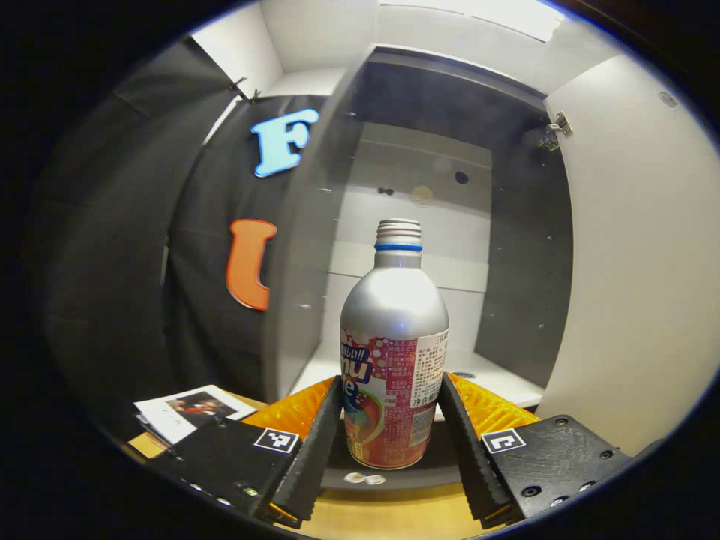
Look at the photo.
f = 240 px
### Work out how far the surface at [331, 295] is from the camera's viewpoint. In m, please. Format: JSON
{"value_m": 0.506}

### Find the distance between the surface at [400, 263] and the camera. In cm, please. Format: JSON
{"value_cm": 11.6}

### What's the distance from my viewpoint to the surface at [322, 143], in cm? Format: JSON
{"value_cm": 23.7}

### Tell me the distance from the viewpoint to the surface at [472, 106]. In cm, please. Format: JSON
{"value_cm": 35.8}

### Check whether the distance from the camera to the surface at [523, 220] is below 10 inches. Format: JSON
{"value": false}

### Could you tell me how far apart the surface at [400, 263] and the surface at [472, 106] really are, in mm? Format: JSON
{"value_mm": 508}

